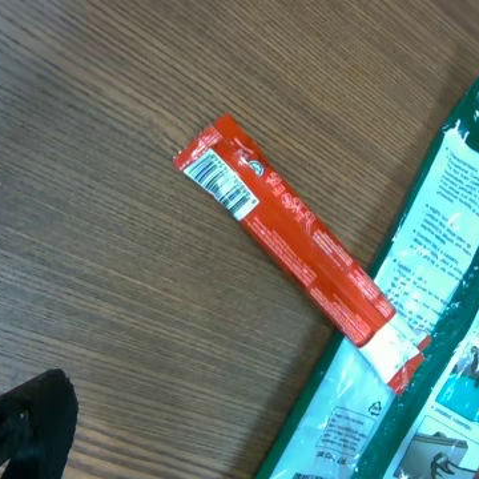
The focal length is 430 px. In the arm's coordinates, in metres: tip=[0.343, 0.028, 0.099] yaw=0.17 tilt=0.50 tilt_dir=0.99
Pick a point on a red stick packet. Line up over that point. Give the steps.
Red stick packet: pixel (224, 161)
Spot straight below the gripper: (212, 289)
Gap right in the image: about 0.005 m
Gap up in the image: about 0.059 m
Image right, in the arm's axes = (cos(yaw), sin(yaw)) = (cos(0.17), sin(0.17)) = (0.986, 0.169)
Image up, in the arm's axes = (-sin(yaw), cos(yaw)) = (-0.169, 0.986)
Move = gap right * image right + gap up * image up = 0.005 * (0.986, 0.169) + 0.059 * (-0.169, 0.986) = (-0.005, 0.059) m
New position = tip + move = (0.343, 0.028) + (-0.005, 0.059) = (0.338, 0.087) m
Distance to move = sqrt((-0.005)^2 + 0.059^2) = 0.059 m
Already lined up (within 0.02 m)? 0.059 >= 0.02, so no
